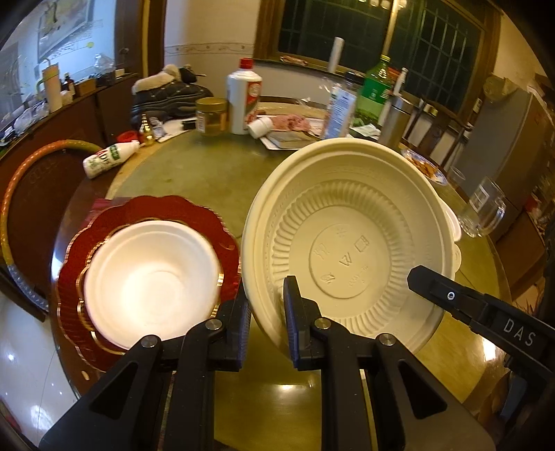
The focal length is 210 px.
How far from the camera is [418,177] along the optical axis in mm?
119

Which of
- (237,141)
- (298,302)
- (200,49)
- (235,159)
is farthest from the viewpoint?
(200,49)

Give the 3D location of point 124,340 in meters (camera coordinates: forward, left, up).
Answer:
(0.130, 0.119, -0.094)

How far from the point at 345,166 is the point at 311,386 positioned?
0.23 meters

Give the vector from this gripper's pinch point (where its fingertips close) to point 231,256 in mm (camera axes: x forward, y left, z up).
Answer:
(70, 34, 7)

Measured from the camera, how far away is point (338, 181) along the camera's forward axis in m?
0.14

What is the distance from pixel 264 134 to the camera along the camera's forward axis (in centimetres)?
46.0

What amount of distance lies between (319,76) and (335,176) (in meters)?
1.58

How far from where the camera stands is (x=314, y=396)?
0.585 feet

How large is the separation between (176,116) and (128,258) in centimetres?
52.0

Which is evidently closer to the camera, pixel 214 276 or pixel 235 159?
pixel 214 276

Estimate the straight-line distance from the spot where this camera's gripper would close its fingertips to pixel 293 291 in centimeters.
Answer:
3.2

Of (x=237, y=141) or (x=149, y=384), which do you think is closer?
(x=149, y=384)

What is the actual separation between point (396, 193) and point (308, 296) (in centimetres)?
9.9

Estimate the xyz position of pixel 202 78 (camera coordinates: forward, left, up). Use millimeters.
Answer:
(1386, 532, 1225)

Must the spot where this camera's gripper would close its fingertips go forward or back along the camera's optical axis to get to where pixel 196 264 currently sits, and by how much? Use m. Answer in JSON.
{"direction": "forward", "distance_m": 0.061}

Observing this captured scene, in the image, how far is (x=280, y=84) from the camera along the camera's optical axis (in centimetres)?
136.1

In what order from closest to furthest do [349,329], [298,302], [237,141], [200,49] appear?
1. [298,302]
2. [349,329]
3. [237,141]
4. [200,49]

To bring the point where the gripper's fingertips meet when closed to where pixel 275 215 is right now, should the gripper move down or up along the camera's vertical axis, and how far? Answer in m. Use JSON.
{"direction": "up", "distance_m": 0.042}

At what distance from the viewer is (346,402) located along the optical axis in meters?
0.04

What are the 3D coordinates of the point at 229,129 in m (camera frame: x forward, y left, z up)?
(0.469, 0.091, 0.235)

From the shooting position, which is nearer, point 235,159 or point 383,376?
point 383,376

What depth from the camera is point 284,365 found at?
20.2cm

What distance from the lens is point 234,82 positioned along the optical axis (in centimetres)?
38.2

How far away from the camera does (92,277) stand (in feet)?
0.49

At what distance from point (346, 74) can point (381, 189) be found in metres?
0.55

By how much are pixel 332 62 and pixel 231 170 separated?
1388 millimetres
